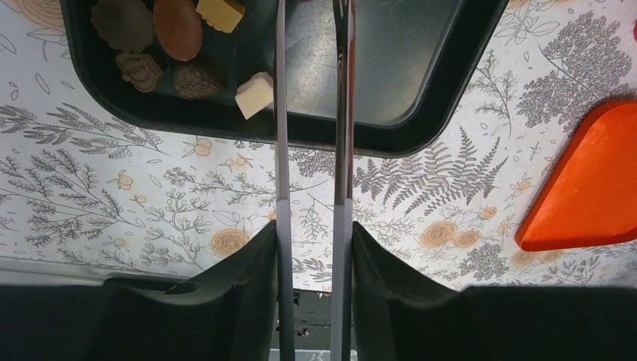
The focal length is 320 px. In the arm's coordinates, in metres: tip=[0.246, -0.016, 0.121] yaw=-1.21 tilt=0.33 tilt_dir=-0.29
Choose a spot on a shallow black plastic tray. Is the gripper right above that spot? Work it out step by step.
Shallow black plastic tray: pixel (423, 37)
Where the gripper would land: (289, 133)
Gap right in the image ≈ 0.098 m
Gap up in the image ≈ 0.056 m
Image right, in the arm's axes = (cos(yaw), sin(yaw)) = (cos(-1.21), sin(-1.21)) = (0.353, -0.936)
Image up, in the arm's axes = (-sin(yaw), cos(yaw)) = (0.936, 0.353)
Move = gap right * image right + gap up * image up = 0.098 * (0.353, -0.936) + 0.056 * (0.936, 0.353) = (0.087, -0.072) m
Goal = tip + move = (0.246, -0.016) + (0.087, -0.072) = (0.333, -0.088) m
Length of the move = sqrt(0.087^2 + (-0.072)^2) = 0.113 m
Lined up (within 0.02 m)? 0.113 >= 0.02, so no
